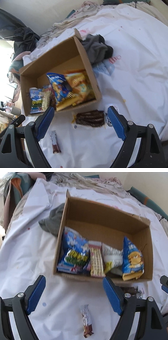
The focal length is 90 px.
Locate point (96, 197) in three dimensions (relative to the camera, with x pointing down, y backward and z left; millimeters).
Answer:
(-467, -601, -115)

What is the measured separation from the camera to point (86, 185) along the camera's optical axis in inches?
27.45

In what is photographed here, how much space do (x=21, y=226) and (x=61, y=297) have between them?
0.895 feet

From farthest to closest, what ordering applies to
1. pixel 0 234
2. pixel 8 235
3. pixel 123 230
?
pixel 0 234 → pixel 123 230 → pixel 8 235

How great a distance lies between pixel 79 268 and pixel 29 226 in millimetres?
257

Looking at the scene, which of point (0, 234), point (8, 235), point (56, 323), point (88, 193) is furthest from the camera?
point (0, 234)

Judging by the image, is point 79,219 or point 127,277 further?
point 79,219

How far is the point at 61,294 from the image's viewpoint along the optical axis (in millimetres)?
205

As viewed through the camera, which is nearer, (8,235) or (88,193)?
(8,235)

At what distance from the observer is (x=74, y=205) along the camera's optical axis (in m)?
0.208

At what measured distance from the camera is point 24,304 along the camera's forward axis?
0.057 metres

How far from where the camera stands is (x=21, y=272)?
0.656ft

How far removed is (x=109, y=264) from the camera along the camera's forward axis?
238 mm

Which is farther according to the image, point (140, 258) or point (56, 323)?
point (140, 258)

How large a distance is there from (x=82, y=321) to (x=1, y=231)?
1287 mm

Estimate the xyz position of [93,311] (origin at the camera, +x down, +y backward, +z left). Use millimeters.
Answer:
(147, -203, -29)

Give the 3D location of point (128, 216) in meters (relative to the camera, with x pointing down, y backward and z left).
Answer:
(-0.114, -0.221, -0.134)

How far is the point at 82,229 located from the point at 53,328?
0.299 metres

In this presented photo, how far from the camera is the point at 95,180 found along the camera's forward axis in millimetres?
1041

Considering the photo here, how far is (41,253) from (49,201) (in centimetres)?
31.6

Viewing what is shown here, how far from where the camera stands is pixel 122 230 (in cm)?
30.7

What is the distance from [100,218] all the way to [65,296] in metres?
0.245

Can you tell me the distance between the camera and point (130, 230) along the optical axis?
29.8 cm
